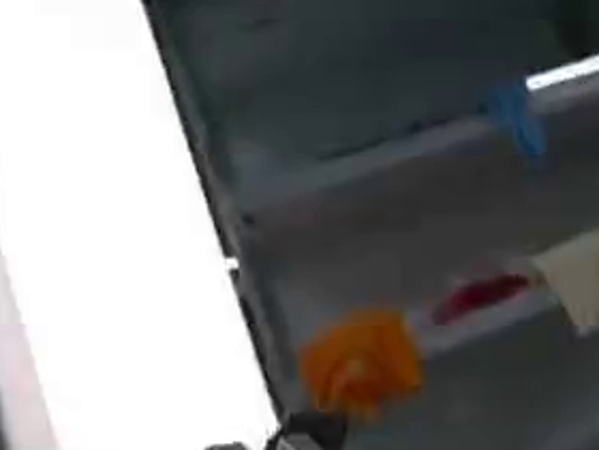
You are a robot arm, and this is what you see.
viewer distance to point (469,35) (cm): 171
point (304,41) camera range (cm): 157
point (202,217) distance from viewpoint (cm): 180
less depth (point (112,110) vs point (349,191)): point (349,191)
